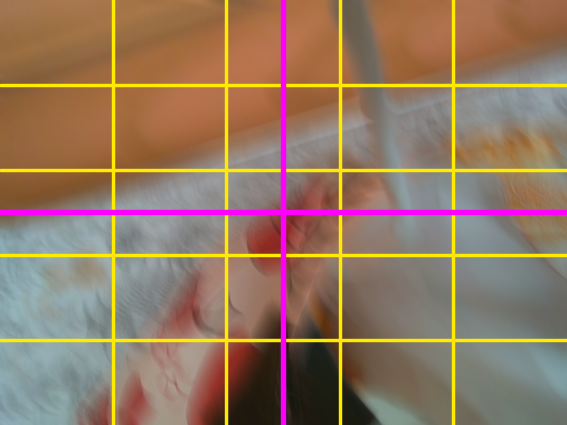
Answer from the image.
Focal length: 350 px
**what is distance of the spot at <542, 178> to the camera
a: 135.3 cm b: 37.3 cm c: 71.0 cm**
b

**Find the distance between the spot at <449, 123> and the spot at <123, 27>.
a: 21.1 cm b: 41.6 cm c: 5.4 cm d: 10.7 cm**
b

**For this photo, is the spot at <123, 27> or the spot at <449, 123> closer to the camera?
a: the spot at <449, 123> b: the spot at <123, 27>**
b

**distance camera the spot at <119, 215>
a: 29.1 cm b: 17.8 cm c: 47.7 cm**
c

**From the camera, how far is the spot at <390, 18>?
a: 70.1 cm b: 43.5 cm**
b

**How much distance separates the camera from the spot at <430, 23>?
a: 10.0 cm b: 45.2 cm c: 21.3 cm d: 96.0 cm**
b

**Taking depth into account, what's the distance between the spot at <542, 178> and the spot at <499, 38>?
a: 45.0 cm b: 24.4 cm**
b

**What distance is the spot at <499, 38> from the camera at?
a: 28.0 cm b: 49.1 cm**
b

